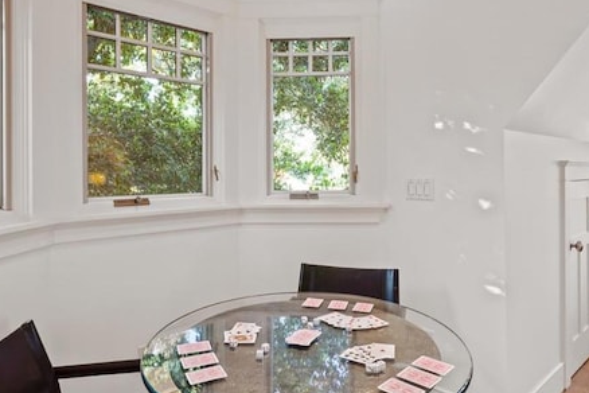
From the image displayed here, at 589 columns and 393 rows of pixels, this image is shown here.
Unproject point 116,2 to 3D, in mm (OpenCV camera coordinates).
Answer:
(-907, -994, 2077)

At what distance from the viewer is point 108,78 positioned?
2.13m

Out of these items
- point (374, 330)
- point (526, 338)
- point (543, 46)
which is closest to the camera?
point (374, 330)

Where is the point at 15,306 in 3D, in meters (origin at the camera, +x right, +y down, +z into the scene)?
(-1.10, 0.43, 1.72)

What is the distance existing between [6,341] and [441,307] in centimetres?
191

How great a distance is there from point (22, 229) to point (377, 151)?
1808mm

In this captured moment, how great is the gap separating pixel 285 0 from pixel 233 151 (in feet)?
3.15

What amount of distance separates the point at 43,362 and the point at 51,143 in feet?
3.00

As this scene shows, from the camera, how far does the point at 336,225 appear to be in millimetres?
2519

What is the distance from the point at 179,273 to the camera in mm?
2342

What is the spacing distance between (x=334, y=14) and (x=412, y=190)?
1.15 metres

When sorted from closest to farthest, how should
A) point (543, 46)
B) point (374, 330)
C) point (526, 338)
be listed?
point (374, 330) → point (543, 46) → point (526, 338)

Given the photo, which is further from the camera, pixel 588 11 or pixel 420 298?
pixel 420 298

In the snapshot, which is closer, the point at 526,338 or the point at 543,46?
the point at 543,46

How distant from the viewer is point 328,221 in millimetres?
2516

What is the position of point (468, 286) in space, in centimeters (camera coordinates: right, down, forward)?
(89, 45, 213)

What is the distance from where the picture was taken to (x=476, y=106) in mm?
2028

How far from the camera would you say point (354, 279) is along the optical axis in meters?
2.09

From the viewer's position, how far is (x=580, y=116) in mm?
2425

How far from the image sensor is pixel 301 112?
259 centimetres

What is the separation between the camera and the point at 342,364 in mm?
1279

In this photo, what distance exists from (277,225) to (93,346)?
1115 mm

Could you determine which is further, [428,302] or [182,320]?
[428,302]
